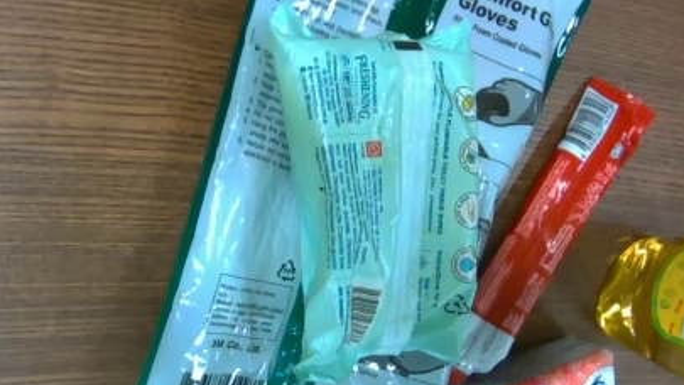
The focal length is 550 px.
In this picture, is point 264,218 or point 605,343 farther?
point 605,343

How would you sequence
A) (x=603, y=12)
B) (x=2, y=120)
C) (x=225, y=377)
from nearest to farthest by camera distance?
(x=2, y=120) → (x=225, y=377) → (x=603, y=12)

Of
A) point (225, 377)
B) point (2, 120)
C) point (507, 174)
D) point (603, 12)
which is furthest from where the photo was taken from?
point (603, 12)

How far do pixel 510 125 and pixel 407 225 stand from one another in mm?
75

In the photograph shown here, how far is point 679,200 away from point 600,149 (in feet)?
0.256

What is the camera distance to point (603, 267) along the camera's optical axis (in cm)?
29.0

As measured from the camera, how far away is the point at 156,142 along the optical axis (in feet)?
0.641

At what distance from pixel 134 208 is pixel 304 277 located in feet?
0.223

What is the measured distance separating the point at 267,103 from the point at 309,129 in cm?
2.4

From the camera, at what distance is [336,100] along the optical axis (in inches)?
7.10

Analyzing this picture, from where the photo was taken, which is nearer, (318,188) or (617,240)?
(318,188)

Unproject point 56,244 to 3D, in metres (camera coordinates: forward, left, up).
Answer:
(0.183, 0.102, -0.018)

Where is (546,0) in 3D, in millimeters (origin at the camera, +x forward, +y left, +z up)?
(238, -81, 76)

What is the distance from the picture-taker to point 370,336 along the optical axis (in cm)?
19.2

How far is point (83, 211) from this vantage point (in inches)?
7.33

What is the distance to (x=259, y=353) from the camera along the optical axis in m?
0.202

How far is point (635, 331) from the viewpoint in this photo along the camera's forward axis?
0.271 meters

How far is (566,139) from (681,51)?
0.087 meters

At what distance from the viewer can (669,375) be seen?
0.318 metres

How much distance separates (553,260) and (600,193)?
3.8 cm

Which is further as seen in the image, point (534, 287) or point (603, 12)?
point (603, 12)

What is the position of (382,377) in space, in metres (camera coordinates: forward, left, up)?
(0.226, -0.016, -0.077)

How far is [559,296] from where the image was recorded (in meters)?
0.280
